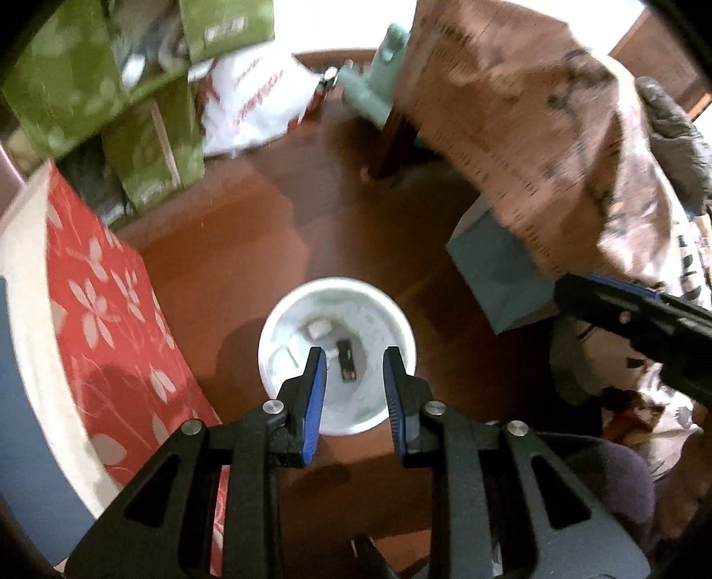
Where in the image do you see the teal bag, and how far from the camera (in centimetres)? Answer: column 499, row 276, 50 centimetres
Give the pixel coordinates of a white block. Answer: column 319, row 328
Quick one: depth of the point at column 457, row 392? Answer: The camera is 50 centimetres from the point at column 457, row 392.
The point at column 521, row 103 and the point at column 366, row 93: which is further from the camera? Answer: The point at column 366, row 93 is further.
